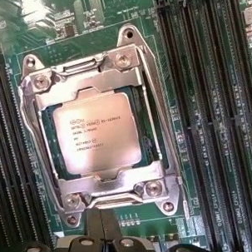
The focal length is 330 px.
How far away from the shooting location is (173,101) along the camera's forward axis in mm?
175

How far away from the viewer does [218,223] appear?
18.1 centimetres

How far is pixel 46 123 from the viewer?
0.183m

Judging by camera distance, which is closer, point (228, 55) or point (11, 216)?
point (228, 55)

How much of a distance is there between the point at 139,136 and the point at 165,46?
4.8 centimetres

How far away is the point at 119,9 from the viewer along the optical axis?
17.4 centimetres

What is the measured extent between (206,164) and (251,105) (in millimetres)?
36

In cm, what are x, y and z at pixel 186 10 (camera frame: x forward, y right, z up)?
(16.6, 2.9, 5.6)

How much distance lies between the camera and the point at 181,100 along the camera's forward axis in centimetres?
17.4

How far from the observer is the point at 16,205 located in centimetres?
19.3

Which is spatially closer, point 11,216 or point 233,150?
point 233,150

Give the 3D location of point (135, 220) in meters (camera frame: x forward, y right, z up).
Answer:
(0.188, 0.005, -0.054)

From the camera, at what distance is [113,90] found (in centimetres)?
17.3

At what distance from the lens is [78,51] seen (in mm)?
179

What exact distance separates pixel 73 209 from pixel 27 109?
6.3 cm

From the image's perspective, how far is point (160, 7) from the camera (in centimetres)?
16.5

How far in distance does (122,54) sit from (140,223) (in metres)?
0.094

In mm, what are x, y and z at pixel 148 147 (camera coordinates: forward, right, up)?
(177, 11, -11)

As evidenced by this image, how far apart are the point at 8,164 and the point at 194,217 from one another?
11.0 cm

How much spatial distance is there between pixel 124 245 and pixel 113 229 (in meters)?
0.020
